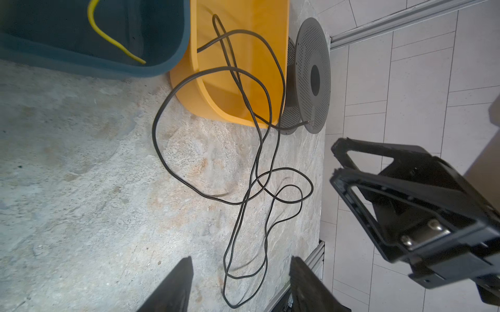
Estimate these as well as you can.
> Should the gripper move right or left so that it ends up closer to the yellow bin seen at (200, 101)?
left
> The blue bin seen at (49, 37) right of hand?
Nope.
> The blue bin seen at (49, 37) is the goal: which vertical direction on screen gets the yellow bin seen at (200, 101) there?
up
